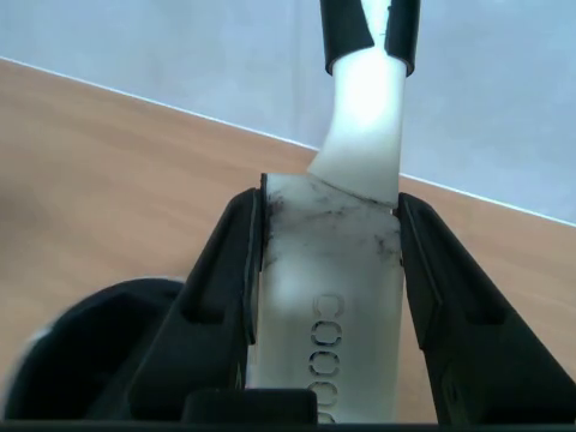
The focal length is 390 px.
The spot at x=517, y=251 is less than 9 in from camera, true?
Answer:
no
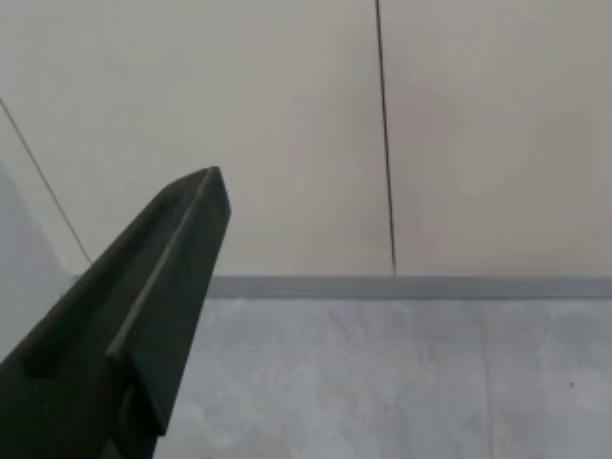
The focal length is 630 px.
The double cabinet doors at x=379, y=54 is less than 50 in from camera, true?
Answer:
yes
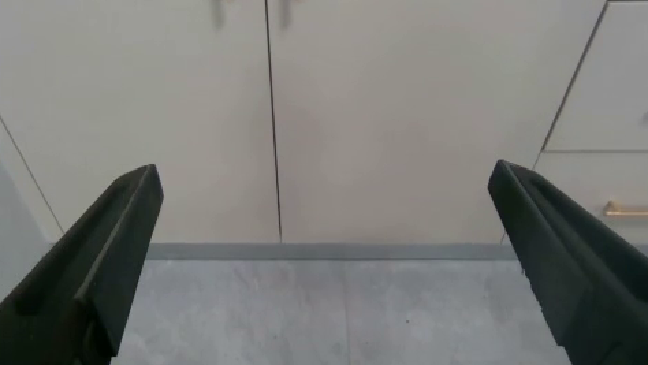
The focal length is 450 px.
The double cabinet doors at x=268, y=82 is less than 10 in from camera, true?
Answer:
no
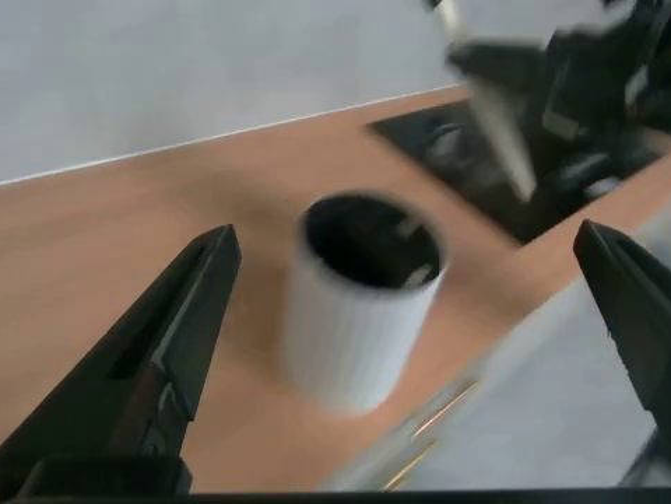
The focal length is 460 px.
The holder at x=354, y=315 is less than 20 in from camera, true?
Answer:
yes
